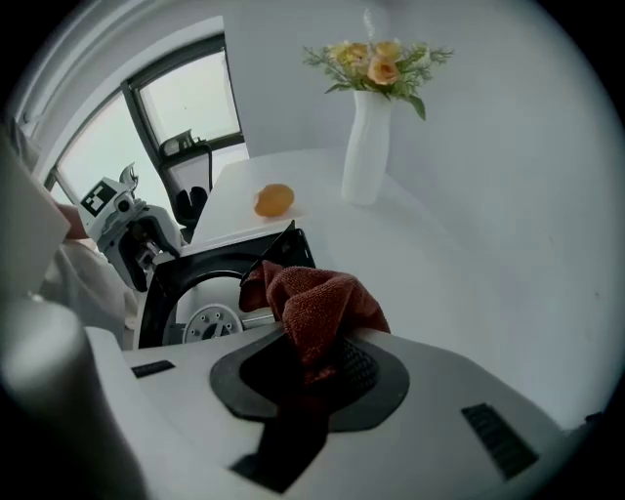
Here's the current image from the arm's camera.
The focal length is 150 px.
Q: What's the distance from my viewpoint to the surface at <281, 142> (cm)? Round it. Say it as you would aloud.
A: Ninety-three centimetres.
Q: How much distance separates the camera from the surface at <309, 282> (cm)? Round it. Say it as you would aloud.
A: Ten centimetres.
Q: Is the surface at <343, 193> more in the foreground than the surface at <273, 341>?
A: No.
Q: Of the surface at <358, 302> and the surface at <344, 138>, which one is farther from the camera?
A: The surface at <344, 138>.
Q: From the camera, how far is the surface at <417, 270> (cm)? Round it. Say it as you would aloud.
A: Twenty-three centimetres.
